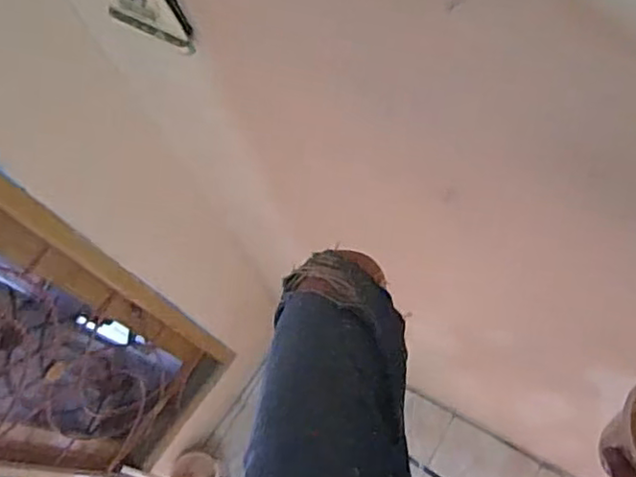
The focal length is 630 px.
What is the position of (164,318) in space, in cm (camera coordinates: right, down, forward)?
(-45.3, 24.1, 196.8)

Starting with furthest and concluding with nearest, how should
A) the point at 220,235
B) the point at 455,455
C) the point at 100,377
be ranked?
the point at 455,455 → the point at 100,377 → the point at 220,235

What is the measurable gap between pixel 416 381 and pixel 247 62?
114.4 cm

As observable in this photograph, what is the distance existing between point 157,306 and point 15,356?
0.374m

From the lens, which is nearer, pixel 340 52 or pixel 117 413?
pixel 340 52

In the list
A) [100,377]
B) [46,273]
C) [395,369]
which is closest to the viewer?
[395,369]

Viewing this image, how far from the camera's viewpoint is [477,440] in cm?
236.0

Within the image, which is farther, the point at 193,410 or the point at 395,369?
the point at 193,410

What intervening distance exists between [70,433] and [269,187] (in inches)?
38.59

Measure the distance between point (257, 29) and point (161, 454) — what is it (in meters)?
1.569

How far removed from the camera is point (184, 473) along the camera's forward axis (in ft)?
7.855

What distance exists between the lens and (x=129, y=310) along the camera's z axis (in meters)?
1.835

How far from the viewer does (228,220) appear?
1881 millimetres

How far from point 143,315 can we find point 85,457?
61.2 cm

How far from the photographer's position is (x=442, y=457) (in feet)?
7.811

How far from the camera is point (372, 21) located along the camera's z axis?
59.09 inches

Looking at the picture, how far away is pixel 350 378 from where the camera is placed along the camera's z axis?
62.9 centimetres

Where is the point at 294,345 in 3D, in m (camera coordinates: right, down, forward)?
(-0.023, 0.113, 0.662)

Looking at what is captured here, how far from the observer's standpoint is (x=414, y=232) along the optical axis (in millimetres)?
1796

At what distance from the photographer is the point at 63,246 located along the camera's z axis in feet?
5.186

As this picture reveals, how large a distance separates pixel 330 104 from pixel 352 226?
1.227ft

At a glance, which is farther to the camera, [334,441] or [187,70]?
[187,70]

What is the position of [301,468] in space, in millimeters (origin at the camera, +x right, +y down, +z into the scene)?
(-14, 217, 592)
